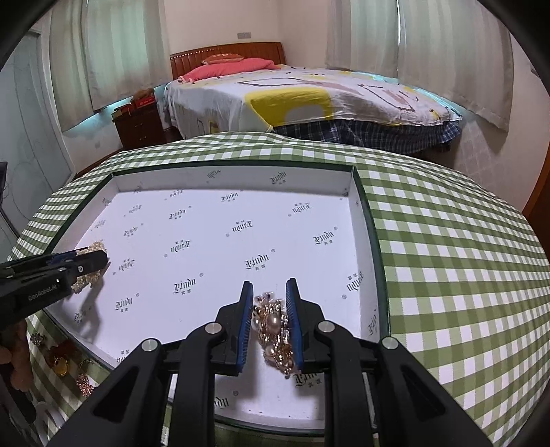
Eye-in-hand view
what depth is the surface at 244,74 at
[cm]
131.9cm
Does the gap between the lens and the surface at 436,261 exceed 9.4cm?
Yep
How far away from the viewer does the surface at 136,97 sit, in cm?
139.2cm
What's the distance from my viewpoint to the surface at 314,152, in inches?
10.5in
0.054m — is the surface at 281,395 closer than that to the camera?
Nope
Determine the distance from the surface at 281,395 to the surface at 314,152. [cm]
27.2cm
